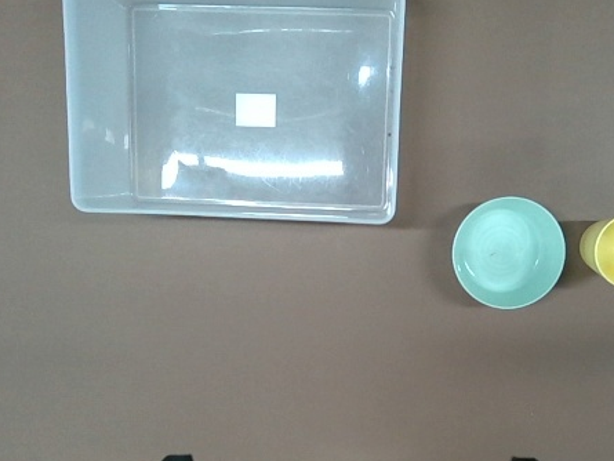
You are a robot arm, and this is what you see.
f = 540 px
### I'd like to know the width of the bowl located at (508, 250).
Roughly 12.2 centimetres.

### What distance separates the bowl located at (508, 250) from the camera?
Approximately 61.5 centimetres.

